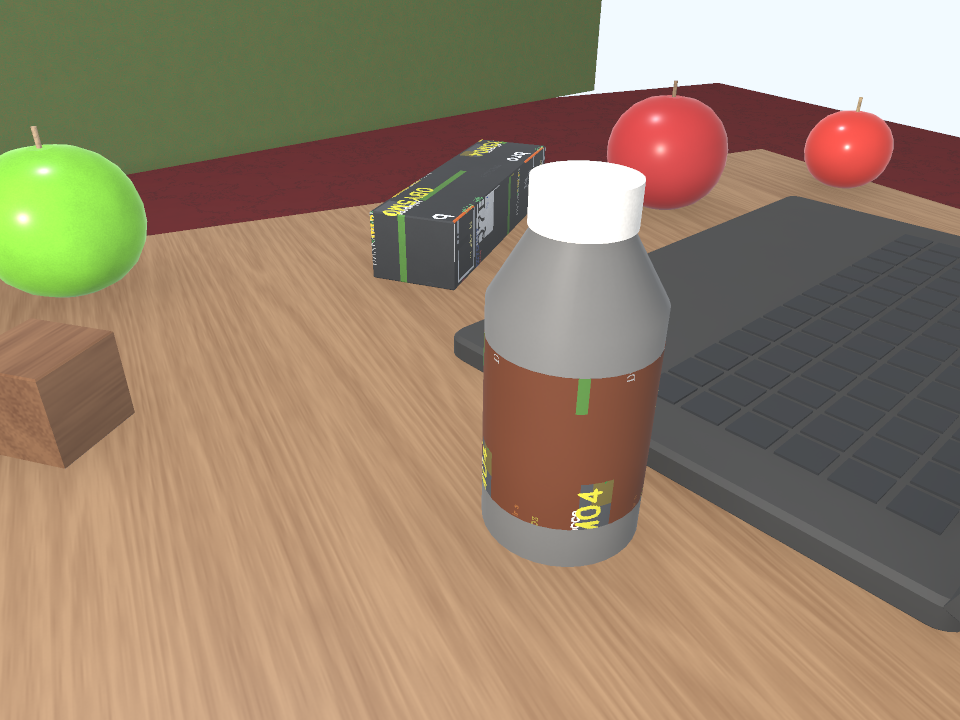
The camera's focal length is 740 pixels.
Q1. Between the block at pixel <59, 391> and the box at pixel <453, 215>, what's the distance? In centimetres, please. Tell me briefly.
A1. roughly 20.6 cm

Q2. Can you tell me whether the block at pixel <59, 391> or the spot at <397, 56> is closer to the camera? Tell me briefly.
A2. The block at pixel <59, 391> is closer.

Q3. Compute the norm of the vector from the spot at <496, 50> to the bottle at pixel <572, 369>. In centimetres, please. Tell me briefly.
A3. approx 503.0 cm

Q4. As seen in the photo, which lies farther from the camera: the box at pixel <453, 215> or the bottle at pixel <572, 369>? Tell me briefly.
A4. Farther: the box

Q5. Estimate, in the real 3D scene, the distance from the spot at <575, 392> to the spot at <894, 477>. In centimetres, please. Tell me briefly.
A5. Best guess: 12.8 cm.

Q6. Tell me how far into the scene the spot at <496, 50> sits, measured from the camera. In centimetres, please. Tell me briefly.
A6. Maybe 479.8 cm.

